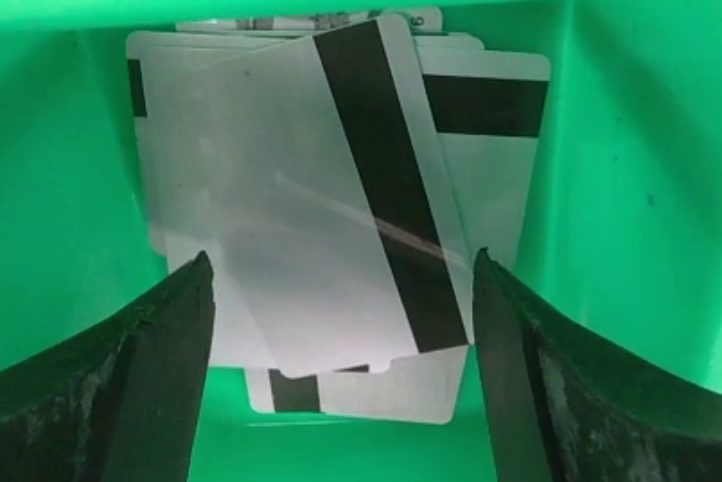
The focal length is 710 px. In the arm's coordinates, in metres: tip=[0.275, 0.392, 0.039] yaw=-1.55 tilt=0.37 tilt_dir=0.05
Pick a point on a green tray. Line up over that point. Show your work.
Green tray: pixel (701, 8)
Spot straight below the gripper: (343, 231)
Error right in the image ~ 0.052 m
Error up in the image ~ 0.063 m
Image right, in the arm's axes = (cos(yaw), sin(yaw)) = (cos(-1.55), sin(-1.55)) = (0.021, -1.000)
Image up, in the arm's axes = (-sin(yaw), cos(yaw)) = (1.000, 0.021)
Move = error right * image right + error up * image up = 0.052 * (0.021, -1.000) + 0.063 * (1.000, 0.021) = (0.064, -0.051) m
Goal = tip + move = (0.275, 0.392) + (0.064, -0.051) = (0.339, 0.341) m
Distance to move = sqrt(0.064**2 + (-0.051)**2) = 0.082 m
Already lined up (within 0.02 m)? 0.082 >= 0.02, so no
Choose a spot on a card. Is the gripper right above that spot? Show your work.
Card: pixel (311, 162)
Spot straight below the gripper: (343, 231)
Error right in the image ~ -0.007 m
Error up in the image ~ 0.018 m
Image right, in the arm's axes = (cos(yaw), sin(yaw)) = (cos(-1.55), sin(-1.55)) = (0.021, -1.000)
Image up, in the arm's axes = (-sin(yaw), cos(yaw)) = (1.000, 0.021)
Move = error right * image right + error up * image up = -0.007 * (0.021, -1.000) + 0.018 * (1.000, 0.021) = (0.018, 0.007) m
Goal = tip + move = (0.275, 0.392) + (0.018, 0.007) = (0.293, 0.399) m
Distance to move = sqrt(0.018**2 + 0.007**2) = 0.019 m
Lined up (within 0.02 m)? 0.019 < 0.02, so yes
